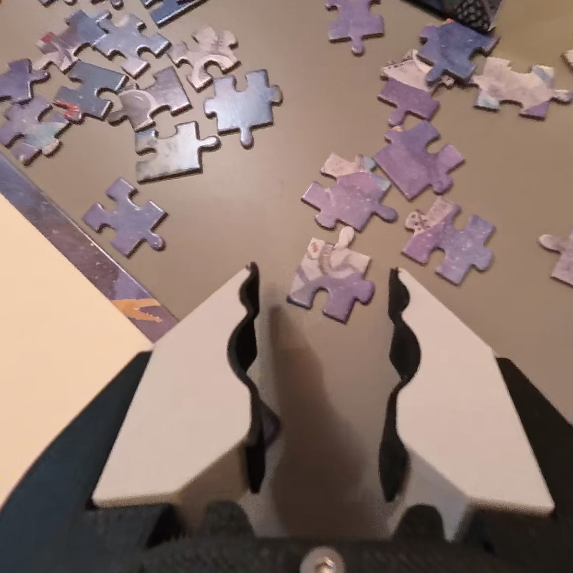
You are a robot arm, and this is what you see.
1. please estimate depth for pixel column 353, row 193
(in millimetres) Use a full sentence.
The distance between the lens and pixel column 353, row 193 is 172 millimetres.
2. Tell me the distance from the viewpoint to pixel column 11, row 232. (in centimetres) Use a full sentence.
Along the camera's viewing axis, pixel column 11, row 232 is 20.0 centimetres out.
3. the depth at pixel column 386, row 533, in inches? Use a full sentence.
In camera coordinates, pixel column 386, row 533 has a depth of 5.2 inches.
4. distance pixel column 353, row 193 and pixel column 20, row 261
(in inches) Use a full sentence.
Going straight from pixel column 353, row 193 to pixel column 20, row 261 covers 6.2 inches.
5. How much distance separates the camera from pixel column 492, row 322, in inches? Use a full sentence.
The depth of pixel column 492, row 322 is 5.7 inches.
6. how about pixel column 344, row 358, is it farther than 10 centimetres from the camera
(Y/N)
Y
